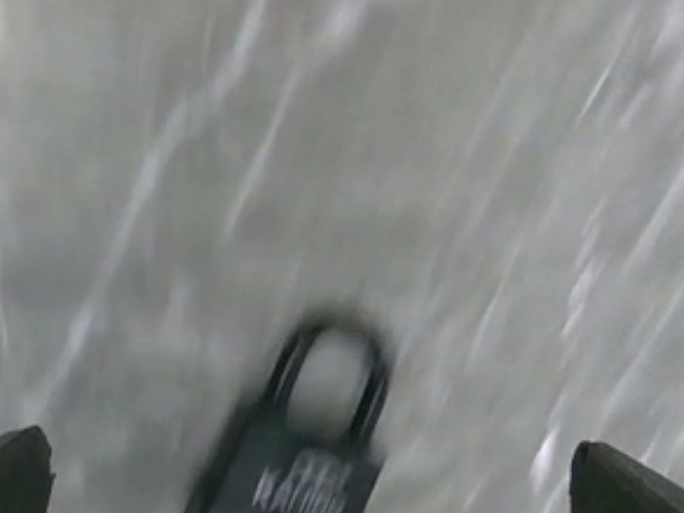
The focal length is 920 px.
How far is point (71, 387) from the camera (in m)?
0.291
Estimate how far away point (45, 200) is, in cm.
27.7
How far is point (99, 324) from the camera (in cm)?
29.0
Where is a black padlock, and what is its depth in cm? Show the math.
Position in the image: (282, 490)
Opposite edges: (233, 415), (381, 466)
Span in pixels = sqrt((381 - 233)^2 + (466 - 415)^2) = 157 px
Actual span ≈ 5.3 cm
Depth = focal length * actual span / span in pixels = 920 * 5.3 / 157 = 31.1 cm
